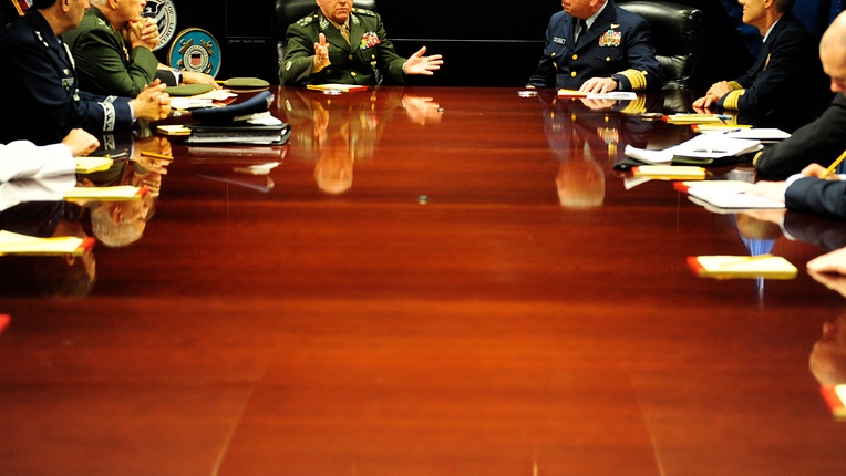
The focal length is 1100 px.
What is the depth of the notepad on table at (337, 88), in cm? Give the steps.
Edges: (306, 88), (369, 88)
Actual span ~ 29.4 cm
Apparent span = 369 - 306 = 63 px
Depth = focal length * actual span / apparent span = 1100 * 29.4 / 63 = 513.3 cm
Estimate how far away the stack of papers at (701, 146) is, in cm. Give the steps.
Edges: (624, 147), (762, 146)
Actual span ~ 37.9 cm
Apparent span = sqrt((762 - 624)**2 + (147 - 146)**2) = 138 px
Depth = focal length * actual span / apparent span = 1100 * 37.9 / 138 = 302.1 cm
